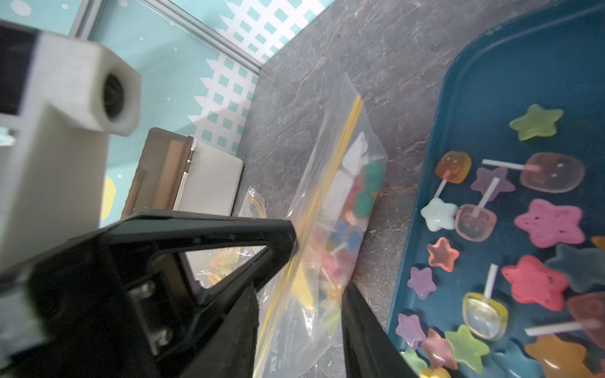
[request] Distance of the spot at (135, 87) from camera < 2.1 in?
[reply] No.
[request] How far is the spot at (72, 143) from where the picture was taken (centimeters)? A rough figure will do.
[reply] About 9 cm.
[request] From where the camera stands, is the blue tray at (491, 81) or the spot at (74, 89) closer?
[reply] The spot at (74, 89).
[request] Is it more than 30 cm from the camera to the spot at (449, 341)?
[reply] No.
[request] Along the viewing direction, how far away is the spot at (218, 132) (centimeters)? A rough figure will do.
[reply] About 72 cm.
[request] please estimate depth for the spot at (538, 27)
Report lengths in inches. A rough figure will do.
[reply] About 6 in.
